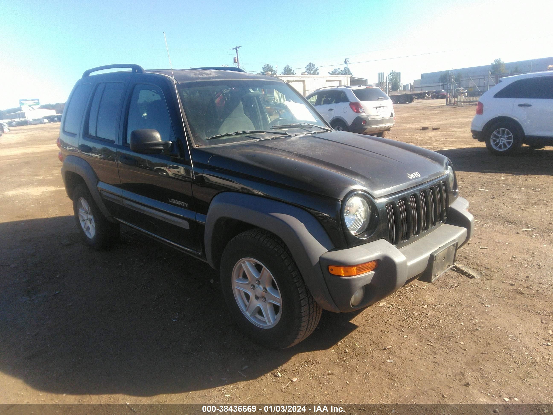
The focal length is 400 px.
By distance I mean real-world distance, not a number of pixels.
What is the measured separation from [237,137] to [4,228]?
4.80 metres

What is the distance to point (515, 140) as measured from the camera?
8930 millimetres

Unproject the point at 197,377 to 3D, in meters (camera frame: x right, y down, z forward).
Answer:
(-0.52, 1.13, 2.69)

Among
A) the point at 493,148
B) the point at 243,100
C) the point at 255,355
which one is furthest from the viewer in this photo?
the point at 493,148

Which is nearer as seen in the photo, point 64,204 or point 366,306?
point 366,306

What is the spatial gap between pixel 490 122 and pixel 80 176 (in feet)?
28.4

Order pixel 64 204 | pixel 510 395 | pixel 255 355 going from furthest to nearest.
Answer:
pixel 64 204 > pixel 255 355 > pixel 510 395

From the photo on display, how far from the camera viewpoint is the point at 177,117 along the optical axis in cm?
330

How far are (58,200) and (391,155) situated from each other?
6.82m

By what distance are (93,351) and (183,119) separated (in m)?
1.91

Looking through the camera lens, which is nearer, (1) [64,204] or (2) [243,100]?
(2) [243,100]

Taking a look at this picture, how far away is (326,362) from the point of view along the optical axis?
9.16 ft

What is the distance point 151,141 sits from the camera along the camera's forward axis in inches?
123

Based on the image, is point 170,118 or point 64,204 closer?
point 170,118

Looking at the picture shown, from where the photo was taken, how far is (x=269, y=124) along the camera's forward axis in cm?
375

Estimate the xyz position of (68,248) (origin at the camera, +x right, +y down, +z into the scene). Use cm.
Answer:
(-265, 52, 516)

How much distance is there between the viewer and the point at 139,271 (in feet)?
14.3

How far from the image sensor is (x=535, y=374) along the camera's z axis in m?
2.56

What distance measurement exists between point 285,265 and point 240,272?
20.8 inches

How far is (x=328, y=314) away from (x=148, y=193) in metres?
1.92

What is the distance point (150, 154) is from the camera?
11.4 ft

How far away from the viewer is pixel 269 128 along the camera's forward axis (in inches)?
145

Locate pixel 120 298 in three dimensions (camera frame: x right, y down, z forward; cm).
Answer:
(-147, 86, 381)
